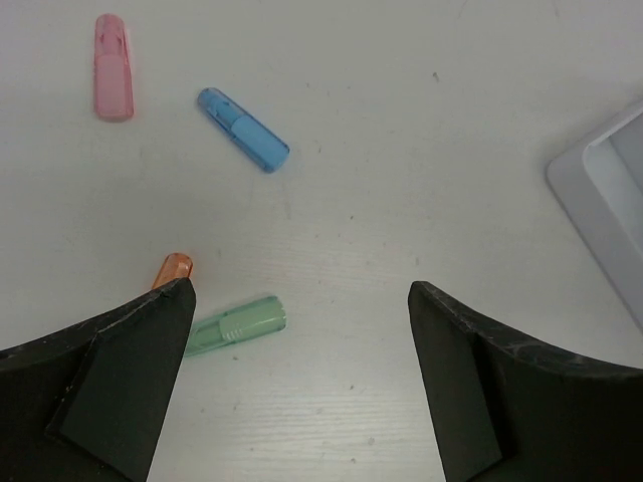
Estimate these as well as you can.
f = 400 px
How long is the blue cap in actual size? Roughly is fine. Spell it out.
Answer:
Nine centimetres.
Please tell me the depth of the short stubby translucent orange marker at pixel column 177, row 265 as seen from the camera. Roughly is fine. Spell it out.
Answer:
Twenty-nine centimetres.
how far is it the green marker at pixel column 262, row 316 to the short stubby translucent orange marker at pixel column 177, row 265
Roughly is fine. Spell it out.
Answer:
Seven centimetres.
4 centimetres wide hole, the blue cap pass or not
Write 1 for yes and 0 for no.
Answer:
1
